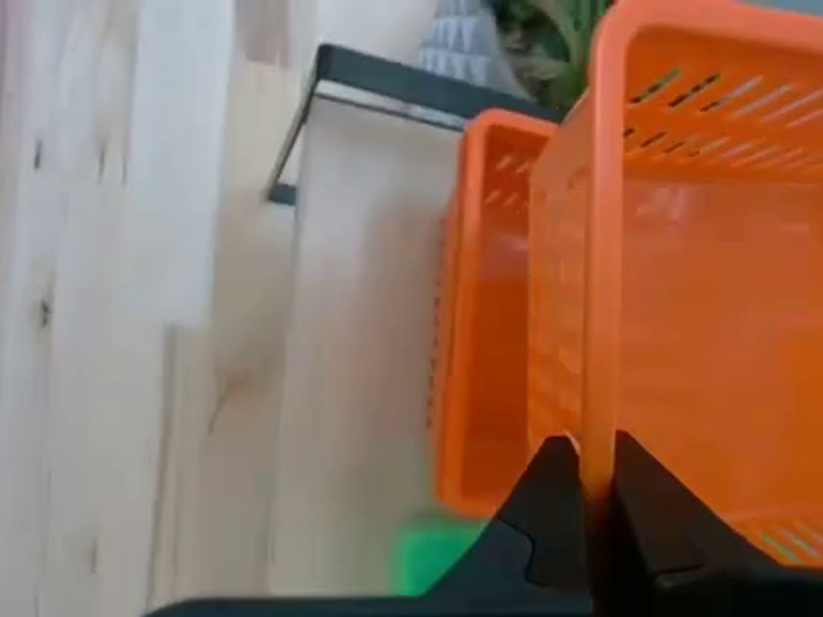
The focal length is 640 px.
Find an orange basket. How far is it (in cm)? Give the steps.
Location: (486, 294)
Opposite edges: (469, 518), (503, 110)
Apparent size = sqrt((503 - 469)^2 + (518 - 110)^2) = 409 px
Actual size ≈ 12.0 cm
Depth = focal length * actual size / apparent size = 640 * 12.0 / 409 = 18.8 cm
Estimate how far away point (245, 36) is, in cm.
35.2
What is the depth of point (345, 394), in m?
0.228
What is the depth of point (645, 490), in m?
0.082
